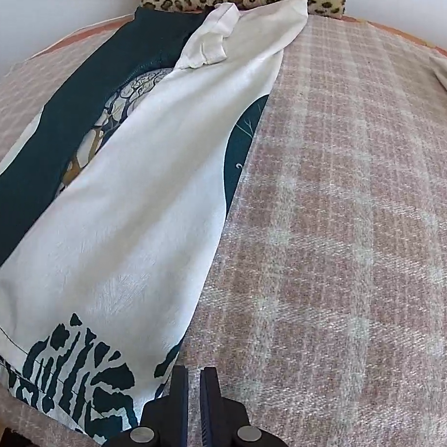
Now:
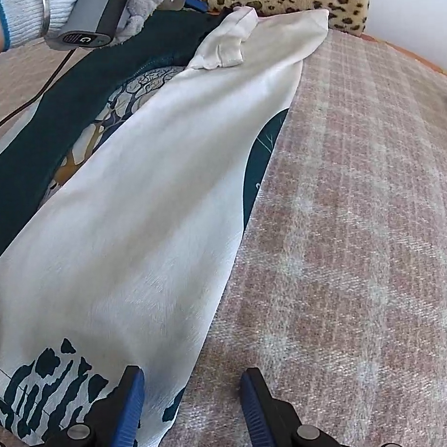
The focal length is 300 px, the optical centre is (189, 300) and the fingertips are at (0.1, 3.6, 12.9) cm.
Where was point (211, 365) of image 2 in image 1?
[211, 330]
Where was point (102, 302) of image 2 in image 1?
[103, 280]
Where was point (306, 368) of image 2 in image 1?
[298, 326]
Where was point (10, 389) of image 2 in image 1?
[28, 363]
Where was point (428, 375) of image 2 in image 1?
[420, 329]
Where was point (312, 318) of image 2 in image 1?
[301, 282]
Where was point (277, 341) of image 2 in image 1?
[269, 304]
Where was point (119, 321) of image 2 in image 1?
[118, 293]
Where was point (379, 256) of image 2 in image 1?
[362, 222]
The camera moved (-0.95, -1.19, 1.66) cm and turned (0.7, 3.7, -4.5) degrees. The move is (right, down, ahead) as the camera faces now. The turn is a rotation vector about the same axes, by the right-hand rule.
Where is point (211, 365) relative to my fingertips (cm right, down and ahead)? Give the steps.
In image 1: (211, 330)
Lens distortion: small
With the camera's turn undone = (211, 330) rotated by (-0.7, -3.7, 4.5) degrees = (189, 335)
Parallax in y = 335 − 365 = -30 px
Pixels from centre = 335 − 300 = 35 px
Depth = (focal length × move down − pixels from centre × move ahead) / parallax = (300 × (-1.19) − 35 × 1.66) / (-30) = (-357 − 58.1) / (-30) = -415.1 / (-30) = 13.8 cm
Right of the camera = (x − centre x) × depth / focal length = (211 − 189) × 13.8 / 300 = 1.0 cm
Down from the camera = (y − centre y) × depth / focal length = (365 − 300) × 13.8 / 300 = 3.0 cm
Offset = (right, down, depth) − fingertips = (1.0, 3.0, 13.8) − (0.1, 3.6, 12.9) = (0.9, -0.6, 0.9) cm
Between the fingers? maybe
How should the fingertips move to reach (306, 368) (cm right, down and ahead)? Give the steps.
In image 1: (298, 326)
Lens distortion: too large to triangulate
Depth ≈ 12.2 cm
Right of the camera ≈ 5.1 cm
Down from the camera ≈ 3.0 cm
Offset = (right, down, depth) − fingertips = (5.1, 3.0, 12.2) − (0.1, 3.6, 12.9) = (5.0, -0.6, -0.7) cm
Between the fingers? no
